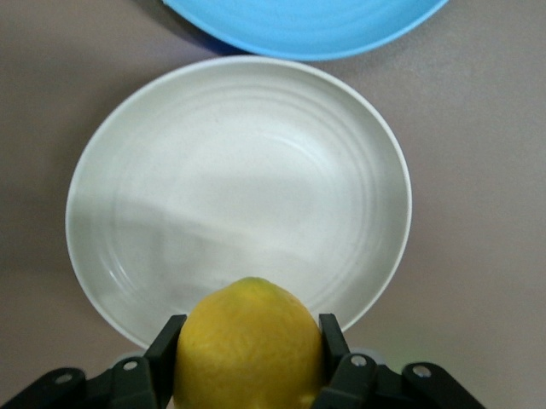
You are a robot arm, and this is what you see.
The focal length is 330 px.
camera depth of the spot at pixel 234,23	17.0cm
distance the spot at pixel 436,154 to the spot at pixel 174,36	18.2cm
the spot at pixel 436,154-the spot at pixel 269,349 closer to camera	the spot at pixel 269,349
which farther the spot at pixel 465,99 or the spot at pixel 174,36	the spot at pixel 465,99
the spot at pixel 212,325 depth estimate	12.3cm
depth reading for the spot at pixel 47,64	17.2cm
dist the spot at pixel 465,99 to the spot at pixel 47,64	24.8cm
